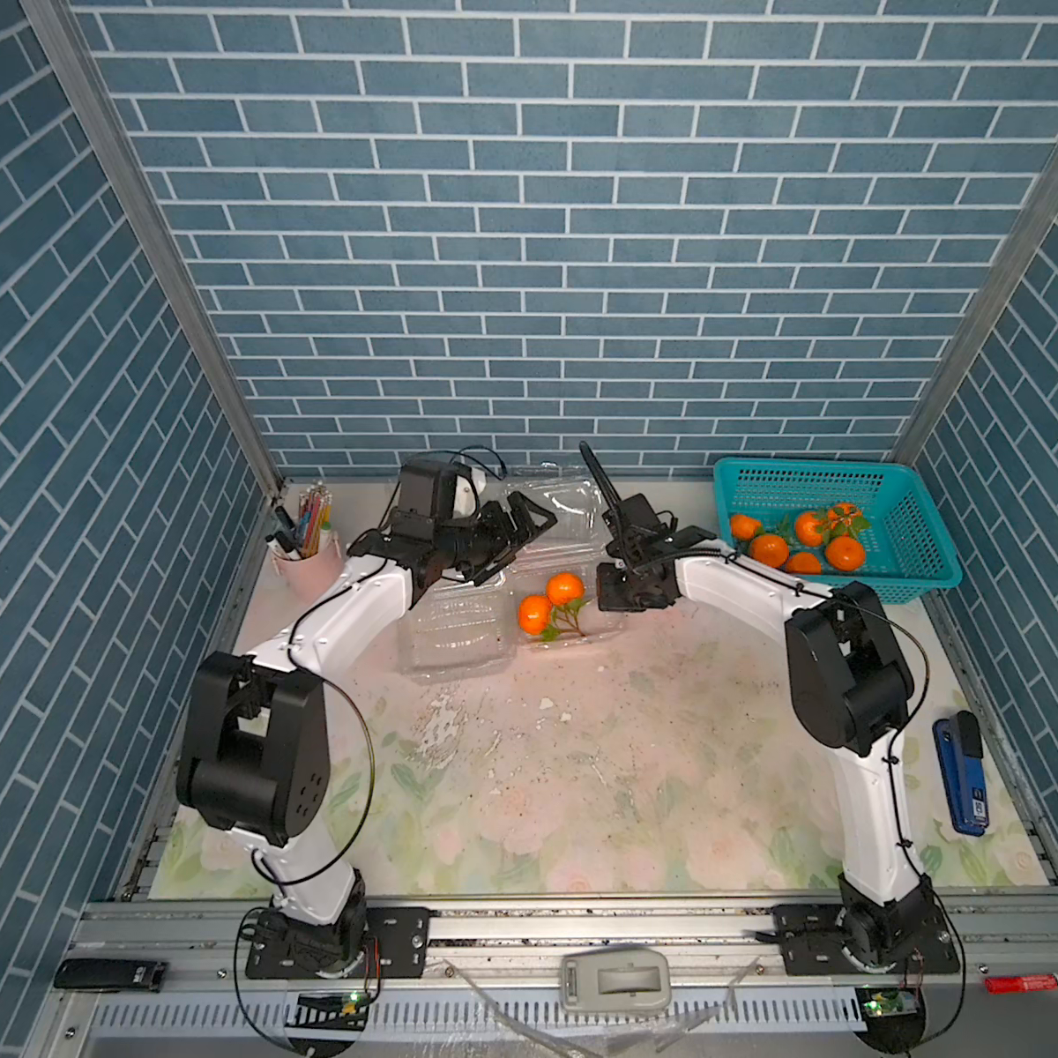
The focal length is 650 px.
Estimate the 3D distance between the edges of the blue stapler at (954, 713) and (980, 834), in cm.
14.9
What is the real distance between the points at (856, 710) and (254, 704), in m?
0.503
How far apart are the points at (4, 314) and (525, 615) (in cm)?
69.6
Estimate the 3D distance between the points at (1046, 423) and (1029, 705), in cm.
39.6
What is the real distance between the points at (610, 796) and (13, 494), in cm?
76.7
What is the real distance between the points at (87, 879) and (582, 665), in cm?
67.3
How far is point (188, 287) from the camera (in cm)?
95.4
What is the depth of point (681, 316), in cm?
101.0
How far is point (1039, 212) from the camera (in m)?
0.867
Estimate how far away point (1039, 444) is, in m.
0.891
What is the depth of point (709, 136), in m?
0.811
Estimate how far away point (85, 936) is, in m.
0.770
